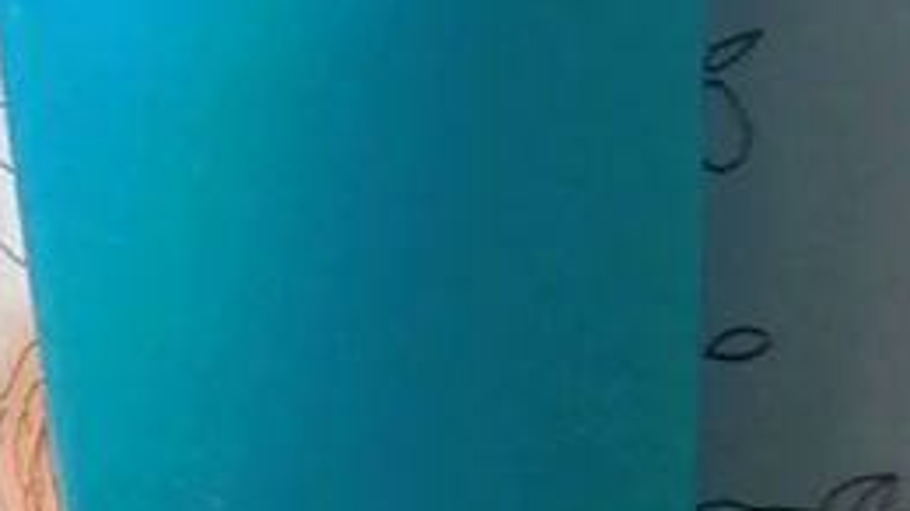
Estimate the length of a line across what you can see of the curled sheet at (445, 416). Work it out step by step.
Real size: about 2.6 cm
Edge pixels: (57, 416), (694, 416)
Apparent size = 694 - 57 = 637 px
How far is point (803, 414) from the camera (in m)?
0.084
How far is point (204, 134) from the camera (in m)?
0.049
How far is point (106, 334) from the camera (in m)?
0.053
